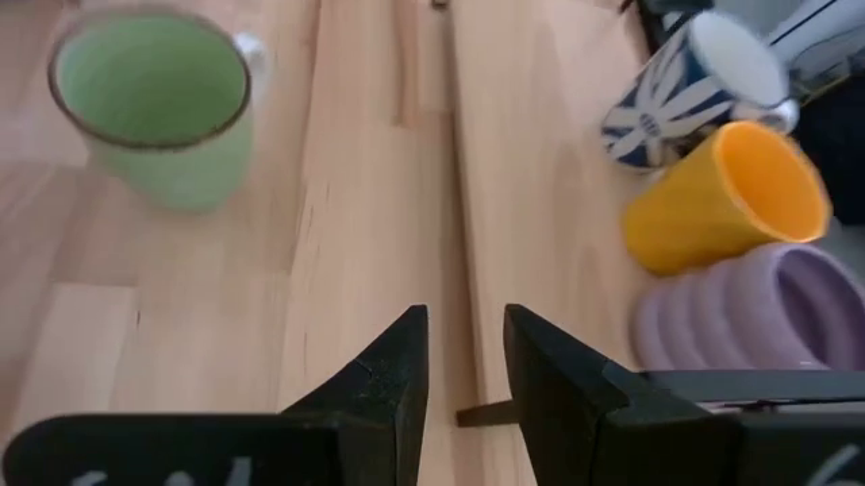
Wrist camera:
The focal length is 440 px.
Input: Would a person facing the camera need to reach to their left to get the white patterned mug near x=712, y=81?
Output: yes
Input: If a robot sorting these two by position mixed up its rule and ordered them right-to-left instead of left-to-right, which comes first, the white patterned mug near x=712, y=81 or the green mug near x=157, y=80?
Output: the white patterned mug
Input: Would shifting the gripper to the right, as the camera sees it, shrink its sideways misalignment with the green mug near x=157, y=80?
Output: no
